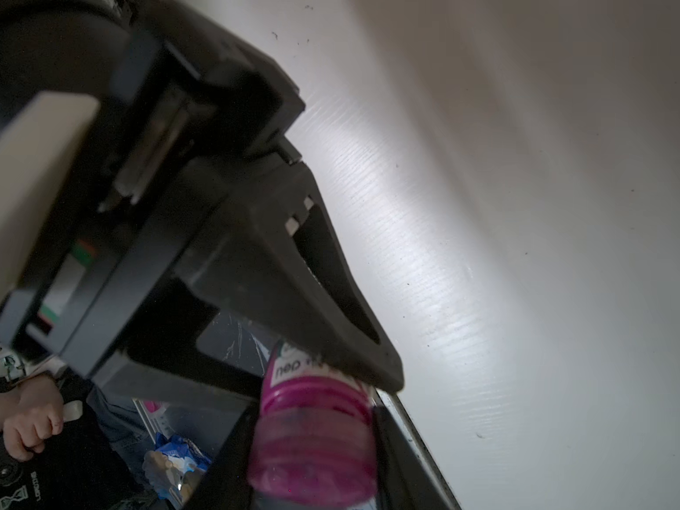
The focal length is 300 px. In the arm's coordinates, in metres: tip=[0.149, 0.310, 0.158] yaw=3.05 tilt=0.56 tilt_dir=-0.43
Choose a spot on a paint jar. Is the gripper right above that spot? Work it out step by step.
Paint jar: at (312, 453)
Spot straight below the gripper: (311, 428)
Offset right in the picture: about 0.009 m
Offset up in the picture: about 0.010 m (measured in the arm's xy plane; from this camera angle, the point appears below the landing spot)
Picture right, in the arm's axes = (cos(yaw), sin(yaw)) = (cos(3.05), sin(3.05)) = (-0.996, 0.091)
Picture up, in the arm's axes = (-sin(yaw), cos(yaw)) = (-0.091, -0.996)
Move = offset right * picture right + offset up * picture up = 0.009 * (-0.996, 0.091) + 0.010 * (-0.091, -0.996) = (-0.010, -0.009) m
Target = tip + move = (0.149, 0.310) + (-0.010, -0.009) = (0.139, 0.301) m
Length of the move = sqrt((-0.010)^2 + (-0.009)^2) = 0.013 m
Lined up (within 0.02 m)? 0.013 < 0.02, so yes
